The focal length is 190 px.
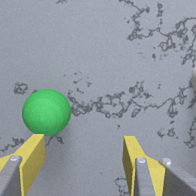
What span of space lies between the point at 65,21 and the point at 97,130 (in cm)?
17.5

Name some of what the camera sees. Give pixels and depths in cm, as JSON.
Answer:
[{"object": "ball", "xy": [46, 112], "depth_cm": 23.7}]

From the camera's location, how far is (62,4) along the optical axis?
265mm

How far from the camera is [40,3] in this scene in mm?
265

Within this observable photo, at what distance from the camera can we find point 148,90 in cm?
29.7

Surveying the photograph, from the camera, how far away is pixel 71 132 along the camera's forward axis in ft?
1.03

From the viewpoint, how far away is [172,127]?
314 mm

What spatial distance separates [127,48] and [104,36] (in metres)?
0.04

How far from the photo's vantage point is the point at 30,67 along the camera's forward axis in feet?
0.94

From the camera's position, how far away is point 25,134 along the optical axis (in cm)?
31.3

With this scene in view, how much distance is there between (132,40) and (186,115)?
0.15 metres

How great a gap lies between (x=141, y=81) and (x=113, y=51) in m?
0.06

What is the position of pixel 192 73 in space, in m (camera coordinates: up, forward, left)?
(0.039, 0.291, -0.149)

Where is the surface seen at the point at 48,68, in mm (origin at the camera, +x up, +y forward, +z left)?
(44, 287, 75)

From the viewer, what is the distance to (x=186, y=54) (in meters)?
0.28
